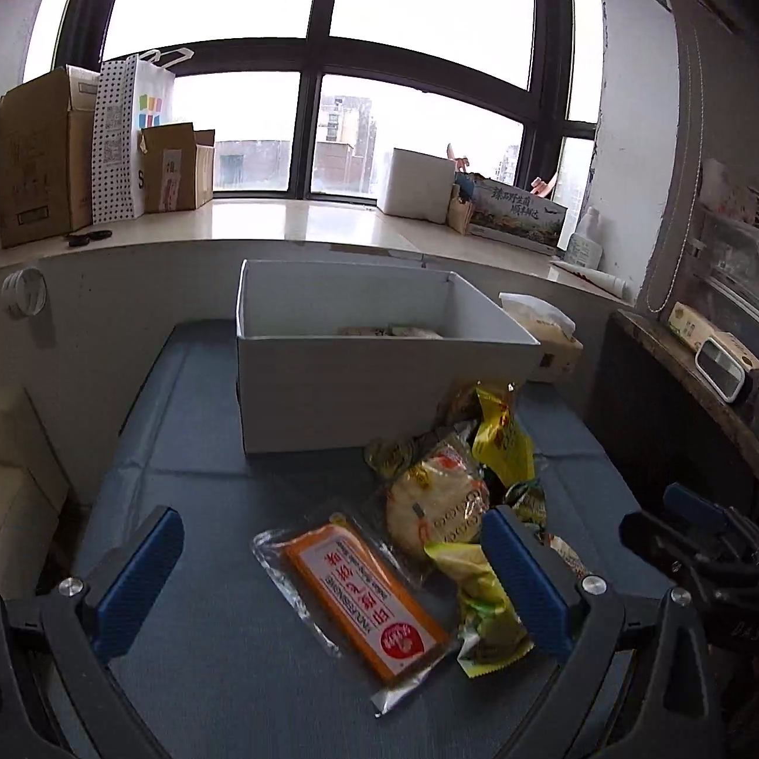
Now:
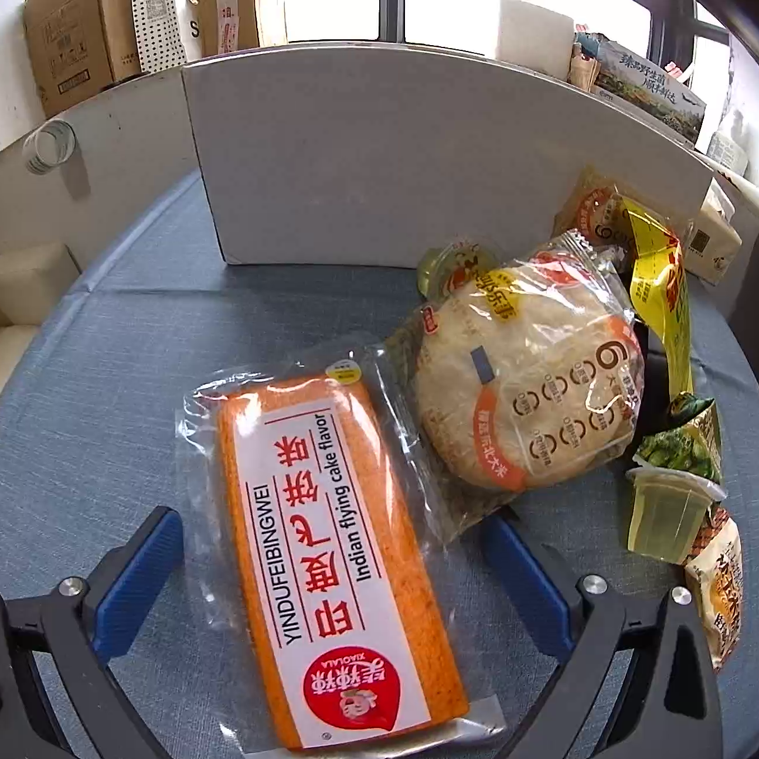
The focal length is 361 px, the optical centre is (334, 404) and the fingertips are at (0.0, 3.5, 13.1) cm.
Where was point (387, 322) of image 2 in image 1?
[352, 488]
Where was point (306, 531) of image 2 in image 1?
[354, 588]
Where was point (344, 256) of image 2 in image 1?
[317, 446]
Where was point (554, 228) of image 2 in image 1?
[437, 412]
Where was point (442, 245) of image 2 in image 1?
[377, 439]
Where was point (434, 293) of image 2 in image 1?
[378, 465]
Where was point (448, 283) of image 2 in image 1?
[388, 465]
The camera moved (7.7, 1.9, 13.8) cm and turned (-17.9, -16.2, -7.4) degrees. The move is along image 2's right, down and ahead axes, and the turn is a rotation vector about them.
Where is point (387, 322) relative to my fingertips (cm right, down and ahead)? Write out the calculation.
Match in image 1: (352, 488)
Lens distortion: small
Without the rotation = (352, 488) rotated by (17.9, 16.2, 7.4) degrees = (453, 383)
Parallax in x = 453 - 387 = 66 px
Pixels from centre = 453 - 334 = 119 px
Depth = (focal length * move right - pixels from centre * move ahead) / parallax = (361 * 7.7 - 119 * 13.8) / 66 = (2779.7 - 1642.2) / 66 = 1137.5 / 66 = 17.2 cm
Right of the camera = (x - centre x) * depth / focal length = (387 - 334) * 17.2 / 361 = 2.5 cm
Down from the camera = (y - centre y) * depth / focal length = (322 - 404) * 17.2 / 361 = -3.9 cm
Offset = (right, down, depth) - fingertips = (2.5, -3.9, 17.2) - (0.0, 3.5, 13.1) = (2.5, -7.4, 4.1) cm
Would the fingertips close on that exact spot? no
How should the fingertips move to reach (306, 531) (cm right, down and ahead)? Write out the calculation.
Match in image 1: (354, 588)
Lens distortion: large, but it mostly cancels out here
Without the rotation = (354, 588) rotated by (17.9, 16.2, 7.4) degrees = (438, 474)
Parallax in x = 438 - 306 = 132 px
Pixels from centre = 438 - 334 = 104 px
Depth = (focal length * move right - pixels from centre * move ahead) / parallax = (361 * 7.7 - 104 * 13.8) / 132 = (2779.7 - 1435.2) / 132 = 1344.5 / 132 = 10.2 cm
Right of the camera ≈ -0.8 cm
Down from the camera ≈ 3.8 cm
Offset = (right, down, depth) - fingertips = (-0.8, 3.8, 10.2) - (0.0, 3.5, 13.1) = (-0.8, 0.3, -2.9) cm
Would the fingertips close on that exact spot? maybe
